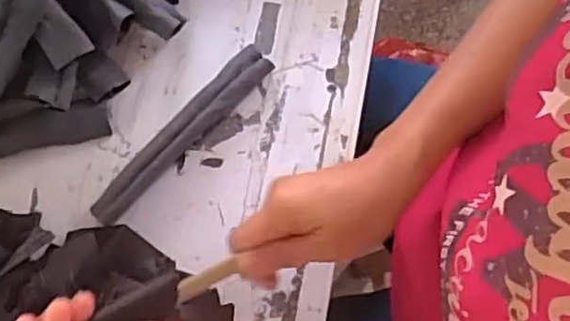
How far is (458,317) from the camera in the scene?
0.368 m

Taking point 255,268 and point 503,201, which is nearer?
point 503,201

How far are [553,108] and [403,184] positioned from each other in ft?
0.418

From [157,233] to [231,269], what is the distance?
0.420 feet

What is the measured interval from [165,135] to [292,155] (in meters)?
0.106

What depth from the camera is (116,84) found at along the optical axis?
1.873 ft

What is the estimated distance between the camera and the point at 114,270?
0.508 metres

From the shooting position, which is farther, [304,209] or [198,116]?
[198,116]

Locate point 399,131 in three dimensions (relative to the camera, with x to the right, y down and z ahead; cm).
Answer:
(7.7, -2.0, 45.4)

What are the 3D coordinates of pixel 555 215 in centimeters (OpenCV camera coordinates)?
(12.1, 2.5, 30.3)

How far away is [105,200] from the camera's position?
532 mm

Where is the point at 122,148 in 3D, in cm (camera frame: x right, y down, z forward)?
(-13.6, -1.1, 57.2)

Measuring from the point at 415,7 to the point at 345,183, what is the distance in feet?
3.892

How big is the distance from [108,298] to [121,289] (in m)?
0.010

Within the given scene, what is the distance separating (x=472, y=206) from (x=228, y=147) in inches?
9.05

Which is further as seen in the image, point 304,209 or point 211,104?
point 211,104

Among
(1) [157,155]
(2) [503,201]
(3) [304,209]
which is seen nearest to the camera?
(2) [503,201]

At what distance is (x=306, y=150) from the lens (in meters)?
0.570

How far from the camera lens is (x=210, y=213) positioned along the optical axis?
0.551m

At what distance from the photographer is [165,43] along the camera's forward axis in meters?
0.587

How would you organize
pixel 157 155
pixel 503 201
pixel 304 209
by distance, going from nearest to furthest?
pixel 503 201 < pixel 304 209 < pixel 157 155

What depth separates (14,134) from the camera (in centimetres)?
55.4

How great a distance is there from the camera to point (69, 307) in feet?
1.166
